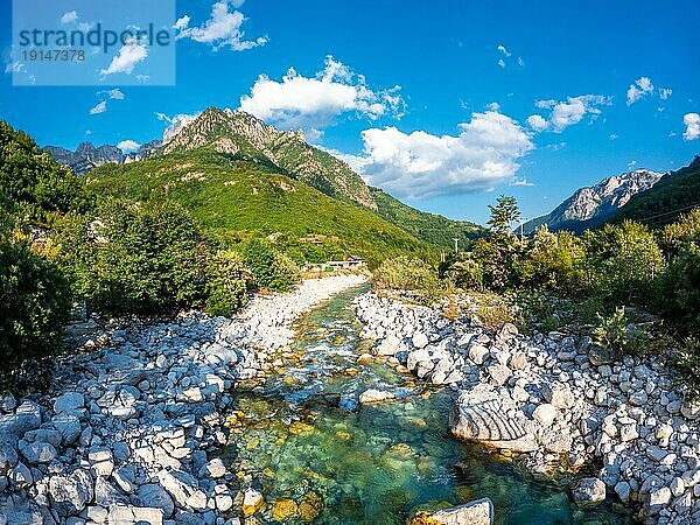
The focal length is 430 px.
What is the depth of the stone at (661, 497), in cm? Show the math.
Edges: (649, 496), (671, 496)
Physical size ≈ 32.1 cm
Apparent size = 671 - 649 = 22 px
Depth = focal length * physical size / apparent size = 430 * 32.1 / 22 = 627.4 cm
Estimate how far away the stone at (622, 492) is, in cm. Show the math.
Edges: (624, 481), (624, 502)
Physical size ≈ 34.5 cm
Apparent size = 502 - 481 = 21 px
Depth = focal length * physical size / apparent size = 430 * 34.5 / 21 = 706.4 cm
